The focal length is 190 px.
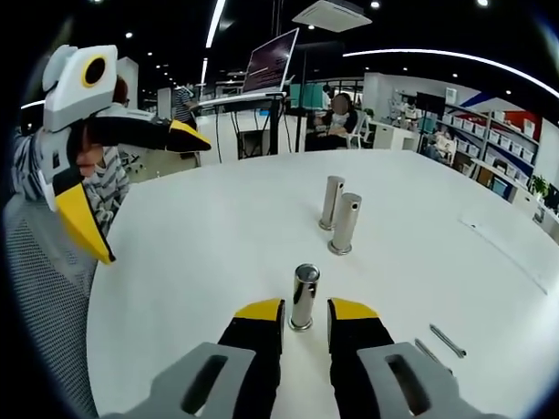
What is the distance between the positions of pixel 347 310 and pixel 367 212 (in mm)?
217

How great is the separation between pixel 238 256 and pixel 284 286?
0.059 meters

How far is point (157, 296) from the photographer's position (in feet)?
0.452

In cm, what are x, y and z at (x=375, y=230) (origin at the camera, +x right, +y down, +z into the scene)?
(12.4, 2.7, 22.8)

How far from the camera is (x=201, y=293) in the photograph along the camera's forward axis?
5.80 inches

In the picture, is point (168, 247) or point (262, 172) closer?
point (168, 247)

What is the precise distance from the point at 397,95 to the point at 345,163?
18.846 feet

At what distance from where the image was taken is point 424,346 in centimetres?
9.0

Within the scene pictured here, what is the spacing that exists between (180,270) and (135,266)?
0.204ft

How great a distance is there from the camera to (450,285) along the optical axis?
136 millimetres

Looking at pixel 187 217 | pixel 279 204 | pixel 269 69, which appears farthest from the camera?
pixel 269 69

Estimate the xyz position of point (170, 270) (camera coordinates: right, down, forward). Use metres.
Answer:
(-0.112, 0.060, 0.168)

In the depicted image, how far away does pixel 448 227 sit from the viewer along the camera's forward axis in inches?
9.07

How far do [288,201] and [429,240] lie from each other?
8.50 inches

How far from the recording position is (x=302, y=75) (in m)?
1.524

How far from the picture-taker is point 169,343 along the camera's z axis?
0.333ft

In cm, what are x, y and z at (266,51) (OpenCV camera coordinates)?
(-6.4, -59.9, 54.9)

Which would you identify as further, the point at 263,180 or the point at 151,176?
the point at 151,176

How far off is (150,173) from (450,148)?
5.640m

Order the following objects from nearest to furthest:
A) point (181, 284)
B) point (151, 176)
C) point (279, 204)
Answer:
point (181, 284), point (279, 204), point (151, 176)

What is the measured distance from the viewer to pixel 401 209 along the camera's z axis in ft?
0.903

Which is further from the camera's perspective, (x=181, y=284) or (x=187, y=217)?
(x=187, y=217)

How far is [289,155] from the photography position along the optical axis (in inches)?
20.49
